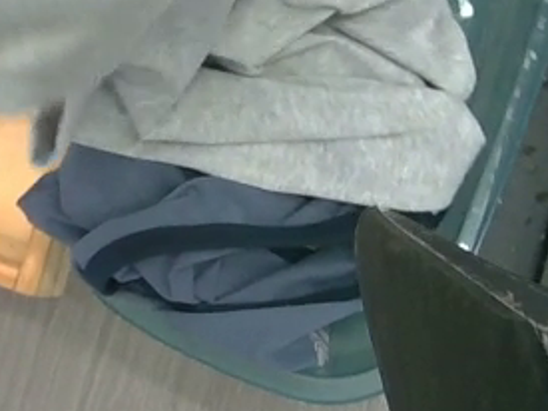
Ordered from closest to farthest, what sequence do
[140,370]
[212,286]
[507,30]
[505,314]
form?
1. [505,314]
2. [212,286]
3. [507,30]
4. [140,370]

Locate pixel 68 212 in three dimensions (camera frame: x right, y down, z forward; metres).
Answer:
(-0.127, 0.005, 0.475)

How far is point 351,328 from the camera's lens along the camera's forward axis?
50.2cm

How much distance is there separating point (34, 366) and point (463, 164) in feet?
1.131

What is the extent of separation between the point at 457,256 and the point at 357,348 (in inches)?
15.07

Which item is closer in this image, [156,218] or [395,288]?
[395,288]

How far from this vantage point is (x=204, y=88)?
18.36 inches

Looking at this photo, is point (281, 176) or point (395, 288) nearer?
point (395, 288)

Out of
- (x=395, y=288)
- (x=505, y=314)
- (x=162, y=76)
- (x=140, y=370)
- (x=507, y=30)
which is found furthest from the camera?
(x=140, y=370)

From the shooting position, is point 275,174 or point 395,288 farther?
point 275,174

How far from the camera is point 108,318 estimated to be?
0.585 meters

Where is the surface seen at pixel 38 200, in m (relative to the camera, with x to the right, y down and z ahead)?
(-0.149, -0.003, 0.485)

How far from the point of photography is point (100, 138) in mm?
460

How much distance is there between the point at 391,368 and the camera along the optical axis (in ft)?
0.451

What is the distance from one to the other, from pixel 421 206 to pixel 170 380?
0.226 m

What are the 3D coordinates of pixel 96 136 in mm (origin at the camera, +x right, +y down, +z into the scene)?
(-106, -41, 459)

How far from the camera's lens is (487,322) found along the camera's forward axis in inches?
4.00

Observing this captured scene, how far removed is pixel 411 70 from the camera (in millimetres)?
477

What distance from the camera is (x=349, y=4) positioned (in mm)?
455

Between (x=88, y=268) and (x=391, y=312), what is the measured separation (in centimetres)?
34.3

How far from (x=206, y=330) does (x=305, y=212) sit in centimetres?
9.3

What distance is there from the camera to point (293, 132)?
0.469 m

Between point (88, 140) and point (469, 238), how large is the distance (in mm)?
229
